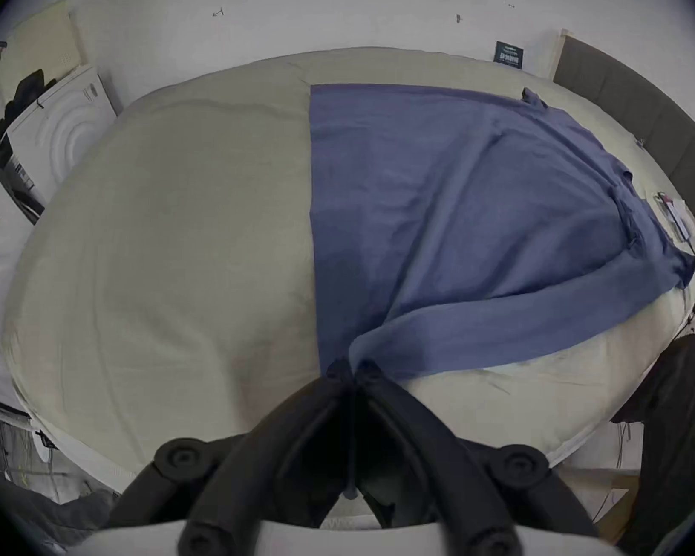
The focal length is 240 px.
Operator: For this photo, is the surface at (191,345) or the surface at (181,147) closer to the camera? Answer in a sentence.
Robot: Between the surface at (181,147) and the surface at (191,345), the nearer to the camera turns out to be the surface at (191,345).
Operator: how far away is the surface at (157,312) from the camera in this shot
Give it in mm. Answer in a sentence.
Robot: The photo places the surface at (157,312) at a depth of 165 mm.
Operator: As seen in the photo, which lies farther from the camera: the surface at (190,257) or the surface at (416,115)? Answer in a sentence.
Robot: Between the surface at (190,257) and the surface at (416,115), the greater distance from the camera belongs to the surface at (416,115).
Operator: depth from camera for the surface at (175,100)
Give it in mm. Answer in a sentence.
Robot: Along the camera's viewing axis, the surface at (175,100) is 442 mm out.
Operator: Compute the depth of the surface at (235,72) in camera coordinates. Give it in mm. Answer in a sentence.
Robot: The distance from the camera to the surface at (235,72) comes out to 545 mm.
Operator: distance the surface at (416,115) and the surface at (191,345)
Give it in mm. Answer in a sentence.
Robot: A string stretched from the surface at (416,115) to the surface at (191,345) would measure 345 mm.
